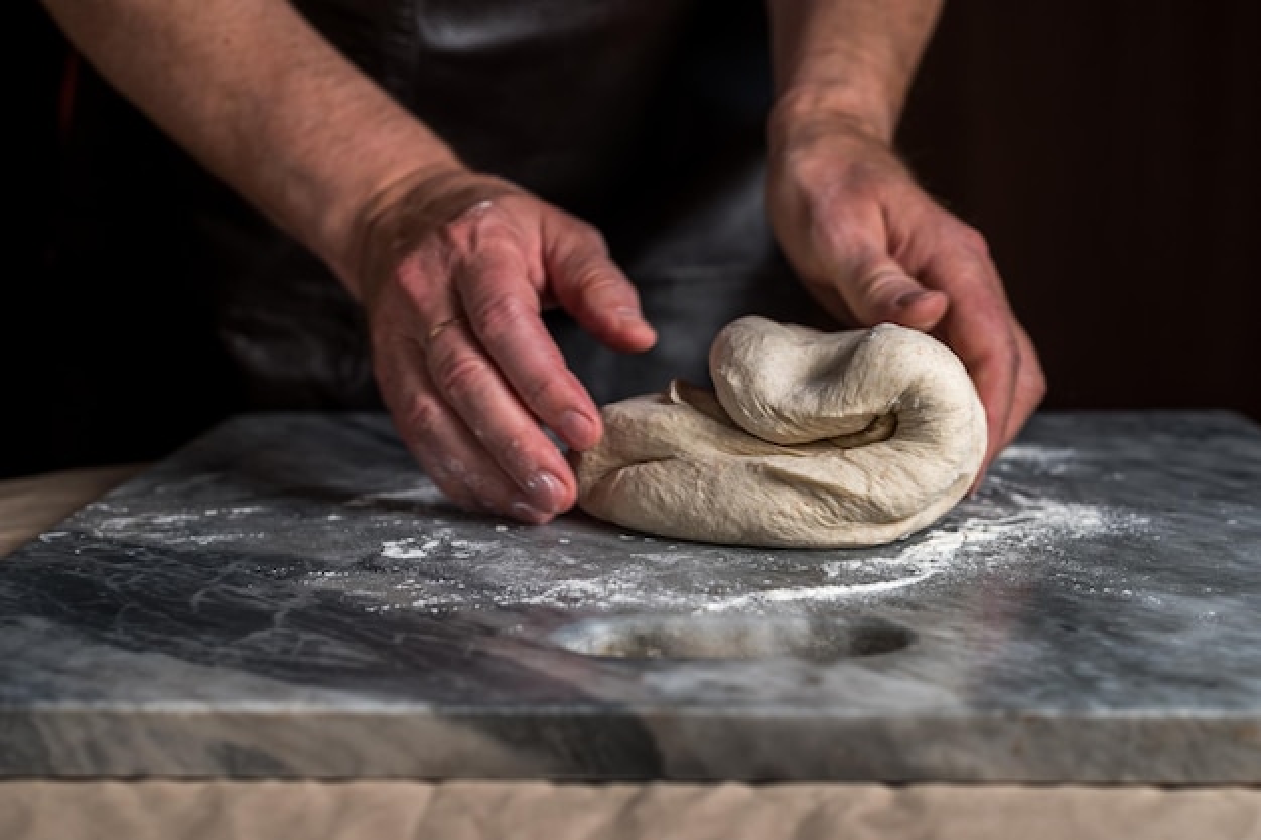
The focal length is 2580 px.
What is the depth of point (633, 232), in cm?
173.5
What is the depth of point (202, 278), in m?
1.692
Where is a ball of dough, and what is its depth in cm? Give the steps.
Pixel: (792, 442)
Edges: (579, 474), (982, 413)
Apparent size = sqrt((982 - 579)**2 + (474 - 413)**2) = 408 px
Real size ~ 20.0 cm
Distance = focal length * real size / apparent size = 2580 * 20.0 / 408 = 126.5 cm
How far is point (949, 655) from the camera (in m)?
1.087
